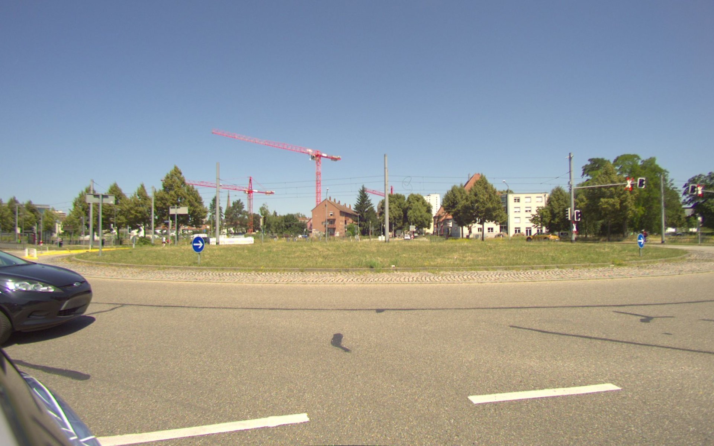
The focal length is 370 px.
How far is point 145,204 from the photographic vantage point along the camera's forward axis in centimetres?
7647

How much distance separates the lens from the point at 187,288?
31.3 feet

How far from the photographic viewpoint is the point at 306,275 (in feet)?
36.1

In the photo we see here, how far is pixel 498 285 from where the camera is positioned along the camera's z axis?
29.8 ft

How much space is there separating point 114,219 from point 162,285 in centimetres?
8225

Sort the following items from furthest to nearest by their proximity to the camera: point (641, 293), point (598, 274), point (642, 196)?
1. point (642, 196)
2. point (598, 274)
3. point (641, 293)

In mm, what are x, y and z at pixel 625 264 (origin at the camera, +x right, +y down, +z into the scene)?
(9563, 1455, 12949)

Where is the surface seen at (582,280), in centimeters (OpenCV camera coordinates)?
(620, 153, 997)

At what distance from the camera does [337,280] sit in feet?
33.3

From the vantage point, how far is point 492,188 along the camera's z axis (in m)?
67.7

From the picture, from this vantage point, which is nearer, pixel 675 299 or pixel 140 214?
pixel 675 299

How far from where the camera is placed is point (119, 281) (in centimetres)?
1089

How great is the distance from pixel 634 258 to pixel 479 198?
53.4 meters

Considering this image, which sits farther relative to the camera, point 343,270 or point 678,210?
point 678,210

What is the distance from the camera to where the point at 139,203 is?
75195 mm

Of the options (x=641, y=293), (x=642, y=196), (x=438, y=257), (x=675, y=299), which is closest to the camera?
(x=675, y=299)

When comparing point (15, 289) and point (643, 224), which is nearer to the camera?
point (15, 289)

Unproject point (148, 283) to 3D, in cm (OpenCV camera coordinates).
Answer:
(-570, 168, 1043)

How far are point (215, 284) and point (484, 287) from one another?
6.96 metres

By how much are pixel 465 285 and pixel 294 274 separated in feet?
16.7

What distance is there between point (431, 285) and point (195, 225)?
234ft

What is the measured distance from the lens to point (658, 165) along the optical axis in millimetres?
57168

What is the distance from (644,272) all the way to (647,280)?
1.63 m
